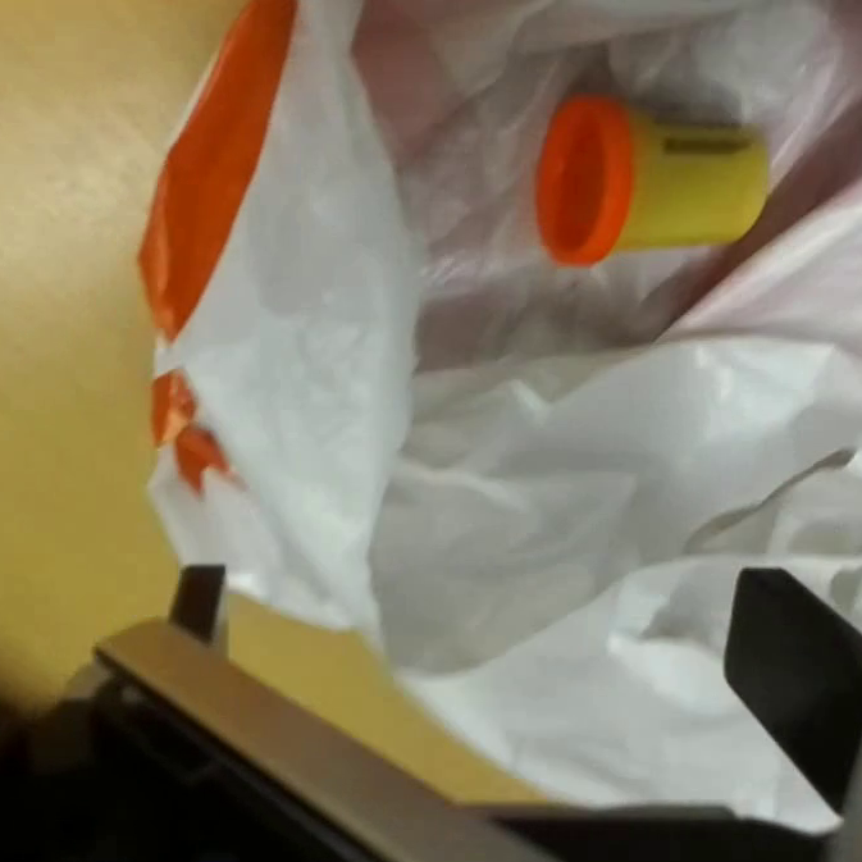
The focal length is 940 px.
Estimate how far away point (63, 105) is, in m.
0.299
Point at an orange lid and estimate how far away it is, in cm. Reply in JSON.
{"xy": [587, 182], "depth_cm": 29.7}
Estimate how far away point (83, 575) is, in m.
0.397
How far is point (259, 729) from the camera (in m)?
0.096
